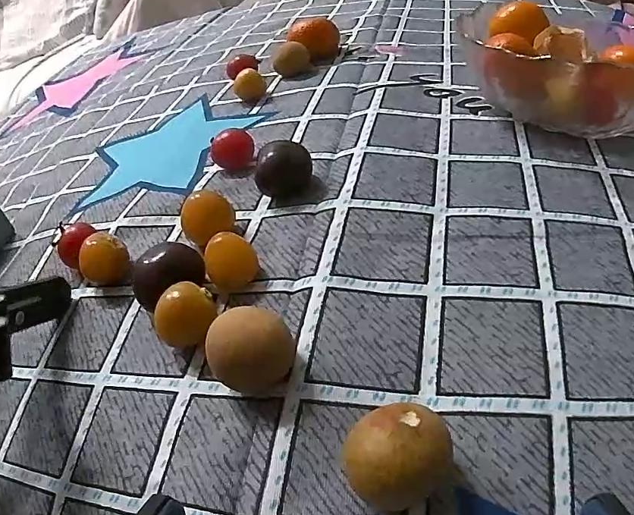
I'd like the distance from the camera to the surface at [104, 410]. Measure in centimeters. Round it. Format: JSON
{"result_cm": 15}
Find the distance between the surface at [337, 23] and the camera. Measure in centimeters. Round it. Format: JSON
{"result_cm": 41}
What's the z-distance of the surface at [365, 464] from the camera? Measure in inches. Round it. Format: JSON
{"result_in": 4}
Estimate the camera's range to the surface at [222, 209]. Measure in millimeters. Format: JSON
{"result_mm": 188}
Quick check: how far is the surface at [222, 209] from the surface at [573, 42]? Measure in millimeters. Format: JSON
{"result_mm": 183}
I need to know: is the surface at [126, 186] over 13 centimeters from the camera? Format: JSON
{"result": true}
